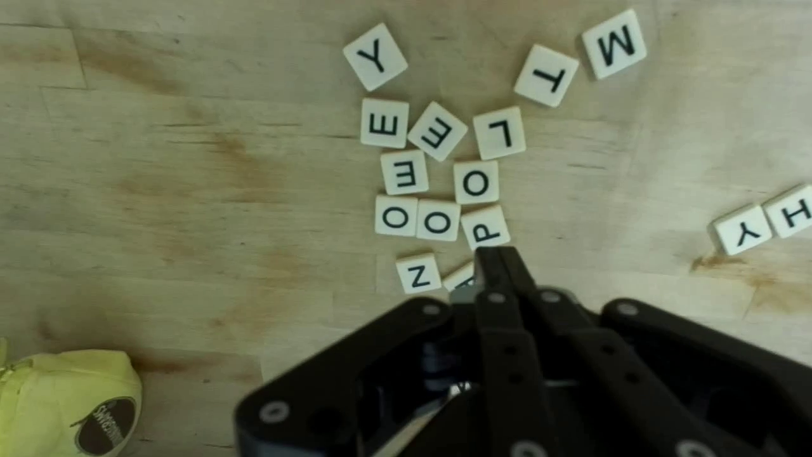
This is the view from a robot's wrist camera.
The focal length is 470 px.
In the picture, would the separate tile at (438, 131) be moved right or left to get to the dark oval label?
a: right
b: left
Answer:
b
in the picture, is the dark oval label down or up relative to the separate tile?
a: up
b: down
Answer:
b
Is the separate tile too wide for the jaws at an opening of 3.6 centimetres?
a: No
b: Yes
Answer:
a
